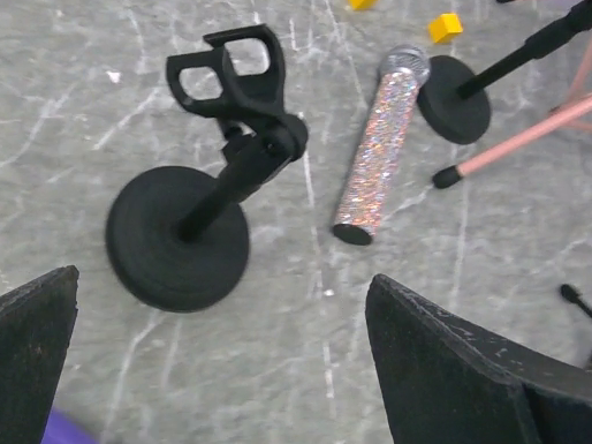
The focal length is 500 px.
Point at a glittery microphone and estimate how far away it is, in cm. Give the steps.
Location: (402, 70)
Opposite edges: (362, 138), (399, 150)
Size in pixels = √((399 - 362)² + (150 - 138)²) = 39 px
Physical size ≈ 3.6 cm
Distance from the camera = focal length · physical size / size in pixels = 500 · 3.6 / 39 = 46.2 cm
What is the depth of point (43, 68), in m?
0.39
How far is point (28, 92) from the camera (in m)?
0.38
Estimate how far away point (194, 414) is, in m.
0.36
